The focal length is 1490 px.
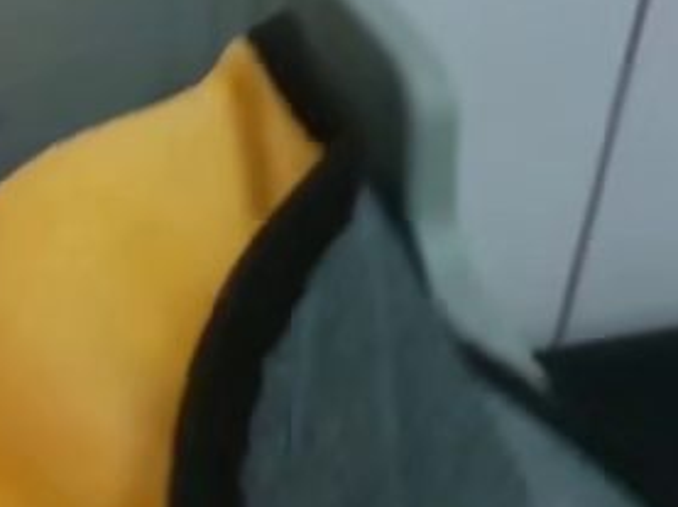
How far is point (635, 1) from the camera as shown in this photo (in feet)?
1.432

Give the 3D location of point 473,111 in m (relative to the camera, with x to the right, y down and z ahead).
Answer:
(0.041, -0.043, 0.452)

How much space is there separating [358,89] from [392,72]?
15 mm

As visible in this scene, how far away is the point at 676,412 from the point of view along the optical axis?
0.502 metres

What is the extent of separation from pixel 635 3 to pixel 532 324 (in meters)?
0.139

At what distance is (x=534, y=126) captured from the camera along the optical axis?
0.462 metres

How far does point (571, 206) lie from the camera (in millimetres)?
495

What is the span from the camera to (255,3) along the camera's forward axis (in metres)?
0.327

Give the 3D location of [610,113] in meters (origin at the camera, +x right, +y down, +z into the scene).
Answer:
(0.086, -0.044, 0.468)

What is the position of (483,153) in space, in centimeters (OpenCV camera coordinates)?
(4.5, -3.2, 46.6)

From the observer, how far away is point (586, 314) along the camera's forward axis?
538 mm

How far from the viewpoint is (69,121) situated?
34.9 cm

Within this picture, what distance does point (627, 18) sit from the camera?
0.440 m

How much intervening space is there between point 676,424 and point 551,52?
139 mm

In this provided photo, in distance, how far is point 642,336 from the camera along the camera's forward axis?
52.8 centimetres

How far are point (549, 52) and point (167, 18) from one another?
5.76 inches
